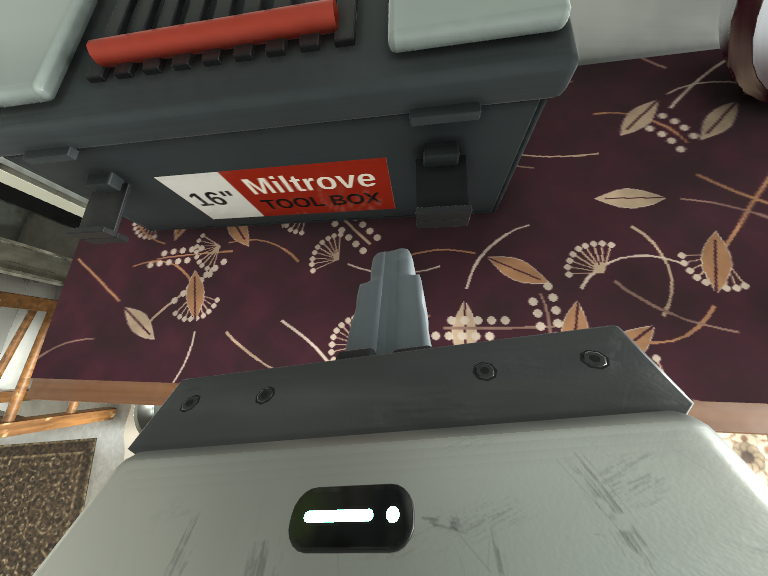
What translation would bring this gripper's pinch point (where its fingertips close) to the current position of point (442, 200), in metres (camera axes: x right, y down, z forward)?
(0.034, -0.048, 0.037)

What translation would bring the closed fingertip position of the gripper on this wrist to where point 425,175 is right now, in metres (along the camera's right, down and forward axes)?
(0.024, -0.068, 0.044)

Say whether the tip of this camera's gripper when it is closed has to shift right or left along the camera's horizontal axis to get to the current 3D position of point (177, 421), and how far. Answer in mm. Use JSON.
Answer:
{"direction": "left", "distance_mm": 55}

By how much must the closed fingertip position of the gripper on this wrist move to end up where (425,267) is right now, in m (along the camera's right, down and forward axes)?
(0.035, -0.008, 0.120)

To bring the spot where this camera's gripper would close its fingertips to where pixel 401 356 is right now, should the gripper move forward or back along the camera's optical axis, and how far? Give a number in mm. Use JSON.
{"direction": "back", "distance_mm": 86}

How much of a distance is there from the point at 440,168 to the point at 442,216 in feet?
0.130

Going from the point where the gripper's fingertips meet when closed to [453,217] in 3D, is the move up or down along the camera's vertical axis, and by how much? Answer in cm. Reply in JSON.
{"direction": "up", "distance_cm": 3.5}

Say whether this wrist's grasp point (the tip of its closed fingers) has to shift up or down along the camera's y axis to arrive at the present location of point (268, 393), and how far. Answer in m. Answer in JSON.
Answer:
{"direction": "down", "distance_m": 0.037}

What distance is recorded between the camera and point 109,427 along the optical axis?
1.069 metres

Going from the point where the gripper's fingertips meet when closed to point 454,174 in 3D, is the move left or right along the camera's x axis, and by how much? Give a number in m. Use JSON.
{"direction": "right", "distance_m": 0.043}

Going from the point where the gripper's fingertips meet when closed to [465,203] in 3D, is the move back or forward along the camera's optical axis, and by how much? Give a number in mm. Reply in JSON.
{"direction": "forward", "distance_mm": 34}

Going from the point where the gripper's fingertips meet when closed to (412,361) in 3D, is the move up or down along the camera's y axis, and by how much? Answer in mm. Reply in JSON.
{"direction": "down", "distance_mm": 29}

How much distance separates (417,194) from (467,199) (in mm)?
34

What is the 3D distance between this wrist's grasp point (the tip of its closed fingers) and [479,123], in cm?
11.1

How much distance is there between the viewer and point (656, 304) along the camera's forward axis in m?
0.234

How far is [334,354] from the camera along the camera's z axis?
0.261 meters

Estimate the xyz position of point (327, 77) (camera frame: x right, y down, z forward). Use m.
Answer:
(-0.032, -0.118, 0.154)

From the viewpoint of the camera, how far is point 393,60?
0.494 feet

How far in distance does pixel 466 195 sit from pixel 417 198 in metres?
0.033

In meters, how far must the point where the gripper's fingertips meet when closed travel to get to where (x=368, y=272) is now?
0.129
